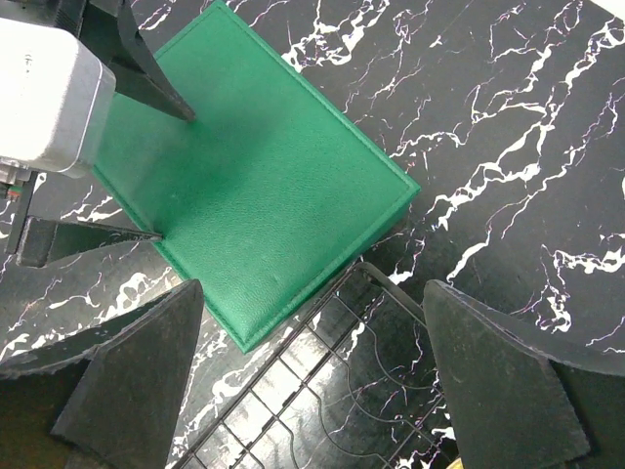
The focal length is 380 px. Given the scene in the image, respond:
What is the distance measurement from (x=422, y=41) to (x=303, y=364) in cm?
33.9

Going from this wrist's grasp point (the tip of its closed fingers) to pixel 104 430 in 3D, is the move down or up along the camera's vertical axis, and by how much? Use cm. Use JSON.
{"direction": "down", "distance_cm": 2.1}

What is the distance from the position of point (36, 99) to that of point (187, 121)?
0.184 meters

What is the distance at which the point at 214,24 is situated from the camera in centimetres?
30.6

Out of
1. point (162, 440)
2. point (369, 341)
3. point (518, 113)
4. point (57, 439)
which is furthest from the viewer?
point (518, 113)

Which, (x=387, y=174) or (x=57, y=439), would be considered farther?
(x=387, y=174)

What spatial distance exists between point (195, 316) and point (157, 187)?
17.7 centimetres

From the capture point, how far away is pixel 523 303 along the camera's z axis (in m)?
0.337

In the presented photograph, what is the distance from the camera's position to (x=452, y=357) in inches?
4.60

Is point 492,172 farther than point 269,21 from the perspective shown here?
No

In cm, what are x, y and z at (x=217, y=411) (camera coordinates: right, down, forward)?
(-8.9, 15.5, 34.1)

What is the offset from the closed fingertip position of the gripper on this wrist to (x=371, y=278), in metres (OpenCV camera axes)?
(0.052, 0.017, 0.201)

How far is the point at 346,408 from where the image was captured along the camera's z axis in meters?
0.333

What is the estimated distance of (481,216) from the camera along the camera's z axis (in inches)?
13.88

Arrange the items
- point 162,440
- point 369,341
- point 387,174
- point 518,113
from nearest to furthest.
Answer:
point 162,440
point 387,174
point 369,341
point 518,113

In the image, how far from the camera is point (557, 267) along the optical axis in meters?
0.340

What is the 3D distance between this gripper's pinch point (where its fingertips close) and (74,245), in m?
0.136

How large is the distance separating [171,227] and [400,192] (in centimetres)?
16.8

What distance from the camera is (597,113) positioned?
1.183 feet

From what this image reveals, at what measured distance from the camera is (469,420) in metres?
0.104

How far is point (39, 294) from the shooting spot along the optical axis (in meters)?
0.371

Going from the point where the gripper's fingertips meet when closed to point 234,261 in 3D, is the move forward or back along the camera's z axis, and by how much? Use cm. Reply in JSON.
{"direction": "forward", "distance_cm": 12.2}

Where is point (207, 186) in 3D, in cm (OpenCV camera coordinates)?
(-8.0, -3.9, 28.1)

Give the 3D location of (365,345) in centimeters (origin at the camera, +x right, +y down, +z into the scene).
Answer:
(4.4, 9.5, 34.1)

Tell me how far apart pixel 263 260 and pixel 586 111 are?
1.111 feet

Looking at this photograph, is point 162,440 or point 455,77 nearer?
point 162,440

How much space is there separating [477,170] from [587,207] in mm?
104
